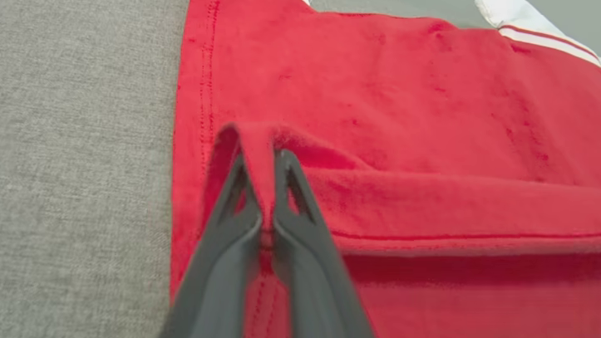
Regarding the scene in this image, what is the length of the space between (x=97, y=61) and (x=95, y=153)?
5.8cm

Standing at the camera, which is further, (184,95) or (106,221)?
(184,95)

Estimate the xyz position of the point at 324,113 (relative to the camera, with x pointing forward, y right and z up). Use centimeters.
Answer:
(21.0, 1.2, 2.9)

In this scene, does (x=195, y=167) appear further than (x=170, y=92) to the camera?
No

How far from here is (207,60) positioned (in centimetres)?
20.4

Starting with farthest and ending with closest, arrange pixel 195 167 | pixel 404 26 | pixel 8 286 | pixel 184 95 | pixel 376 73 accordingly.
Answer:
pixel 404 26 > pixel 376 73 > pixel 184 95 > pixel 195 167 > pixel 8 286

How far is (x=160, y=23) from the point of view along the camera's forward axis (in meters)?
0.22

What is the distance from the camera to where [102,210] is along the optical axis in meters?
0.14

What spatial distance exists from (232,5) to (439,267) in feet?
0.60

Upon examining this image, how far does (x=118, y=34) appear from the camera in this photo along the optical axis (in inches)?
7.92

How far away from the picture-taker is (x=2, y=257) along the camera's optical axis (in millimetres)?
118

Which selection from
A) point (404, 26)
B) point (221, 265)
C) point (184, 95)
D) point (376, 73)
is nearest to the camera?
point (221, 265)

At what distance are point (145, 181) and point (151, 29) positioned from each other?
10.4 centimetres

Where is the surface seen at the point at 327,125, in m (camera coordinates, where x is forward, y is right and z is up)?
(0.204, 0.013, 0.022)

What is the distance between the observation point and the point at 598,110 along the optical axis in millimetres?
293

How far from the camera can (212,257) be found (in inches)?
2.85

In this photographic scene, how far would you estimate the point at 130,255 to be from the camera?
13.3 centimetres

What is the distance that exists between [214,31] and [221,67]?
0.03 metres

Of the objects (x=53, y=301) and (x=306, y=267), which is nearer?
(x=306, y=267)

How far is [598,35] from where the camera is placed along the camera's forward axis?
801 mm

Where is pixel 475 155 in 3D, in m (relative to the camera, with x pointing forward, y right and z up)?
(0.225, 0.092, 0.007)

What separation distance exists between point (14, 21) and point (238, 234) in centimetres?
19.0
